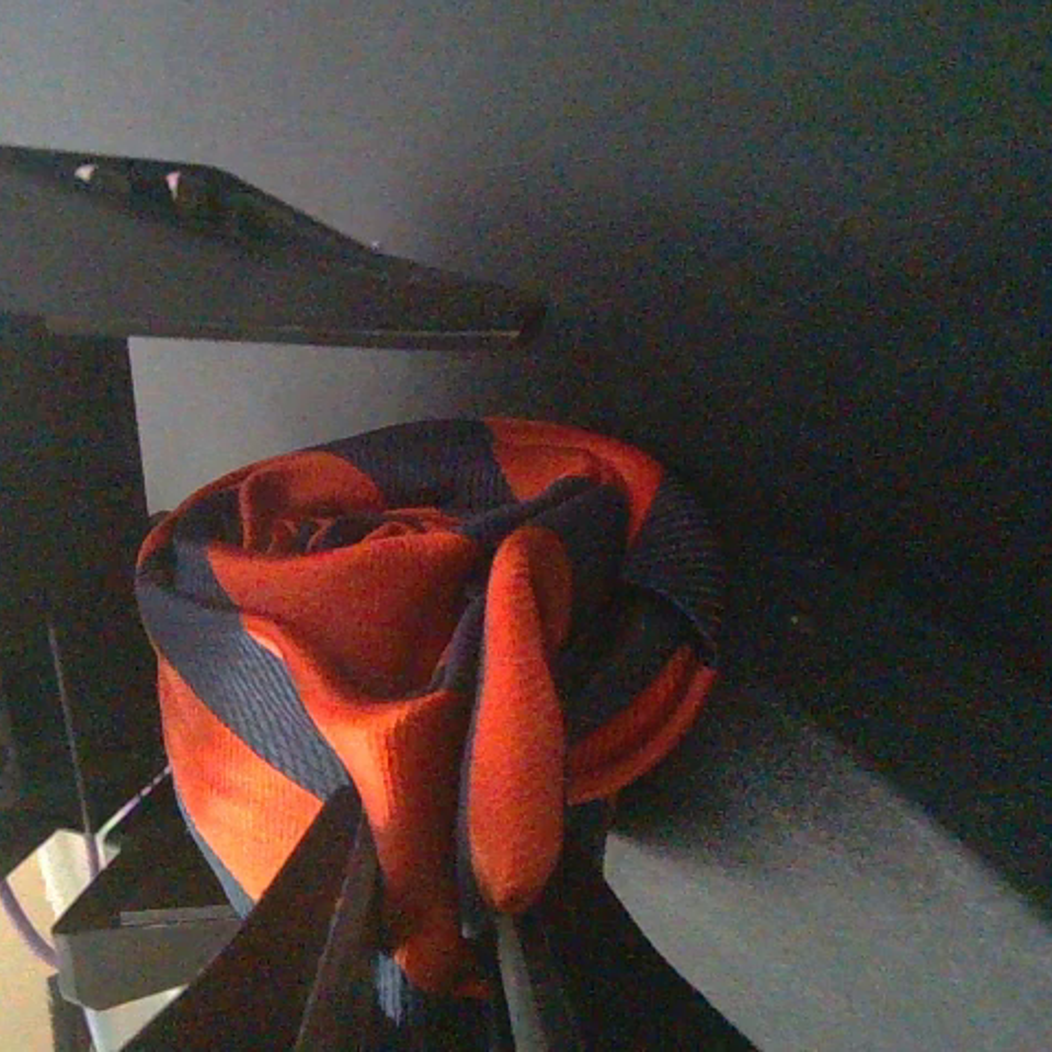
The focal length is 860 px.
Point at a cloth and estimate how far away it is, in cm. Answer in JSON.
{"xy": [454, 619], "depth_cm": 9.0}
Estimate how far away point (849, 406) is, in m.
0.091
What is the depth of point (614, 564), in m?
0.097
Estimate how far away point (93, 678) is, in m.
0.138
